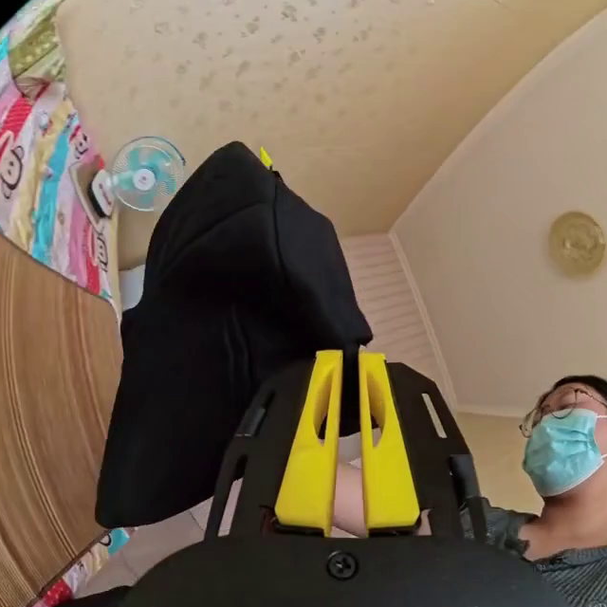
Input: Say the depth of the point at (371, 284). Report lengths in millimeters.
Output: 2596 mm
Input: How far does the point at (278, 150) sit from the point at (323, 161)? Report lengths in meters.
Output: 0.331 m
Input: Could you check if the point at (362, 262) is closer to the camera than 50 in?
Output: No
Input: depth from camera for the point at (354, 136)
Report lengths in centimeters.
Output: 144.6 cm
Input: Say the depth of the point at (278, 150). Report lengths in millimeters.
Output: 1404 mm
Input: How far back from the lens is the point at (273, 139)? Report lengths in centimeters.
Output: 131.8 cm
